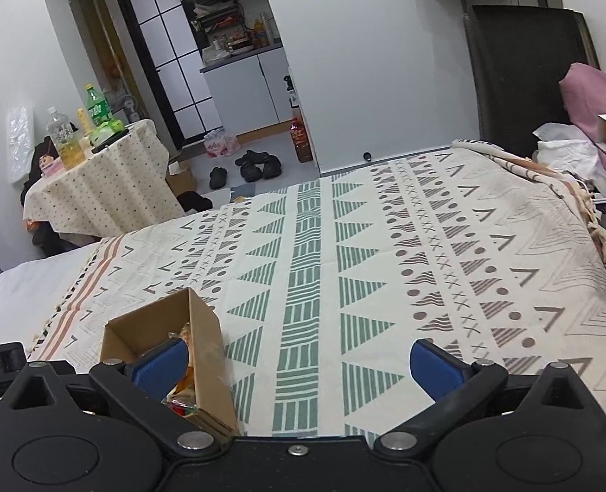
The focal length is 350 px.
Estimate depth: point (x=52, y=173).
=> The depth is 1.019 meters.
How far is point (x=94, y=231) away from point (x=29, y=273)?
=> Roughly 0.310 meters in a straight line.
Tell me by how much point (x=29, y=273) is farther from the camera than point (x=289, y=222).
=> By about 0.235 meters.
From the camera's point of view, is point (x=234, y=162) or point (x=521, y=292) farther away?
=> Point (x=234, y=162), I'd say.
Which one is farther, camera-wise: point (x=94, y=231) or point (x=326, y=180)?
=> Point (x=94, y=231), it's more distant.
